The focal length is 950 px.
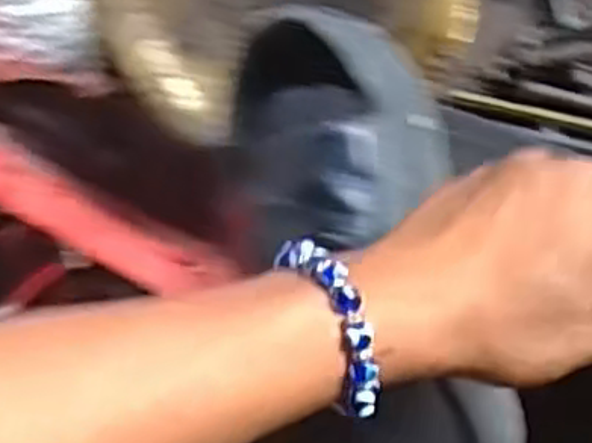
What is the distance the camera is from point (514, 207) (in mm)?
293

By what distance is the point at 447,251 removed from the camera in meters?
0.283

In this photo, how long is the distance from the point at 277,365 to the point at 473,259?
0.216 feet

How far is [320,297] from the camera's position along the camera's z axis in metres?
0.272

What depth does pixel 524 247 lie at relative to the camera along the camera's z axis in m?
0.283

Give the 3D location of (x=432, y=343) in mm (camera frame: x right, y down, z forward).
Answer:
(40, 36, 277)

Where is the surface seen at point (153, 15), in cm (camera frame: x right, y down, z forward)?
(-7.3, -11.1, 56.0)

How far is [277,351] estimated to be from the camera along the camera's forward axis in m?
0.262

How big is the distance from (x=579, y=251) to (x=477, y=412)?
189 millimetres

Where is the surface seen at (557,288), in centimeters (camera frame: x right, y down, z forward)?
(7.9, 2.0, 28.0)

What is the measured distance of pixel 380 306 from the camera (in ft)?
0.884

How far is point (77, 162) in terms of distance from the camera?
66.9 centimetres

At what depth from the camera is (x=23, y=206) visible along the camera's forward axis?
1.647 ft

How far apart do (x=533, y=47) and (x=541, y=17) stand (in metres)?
0.031

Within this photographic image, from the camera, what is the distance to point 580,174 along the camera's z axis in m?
0.297
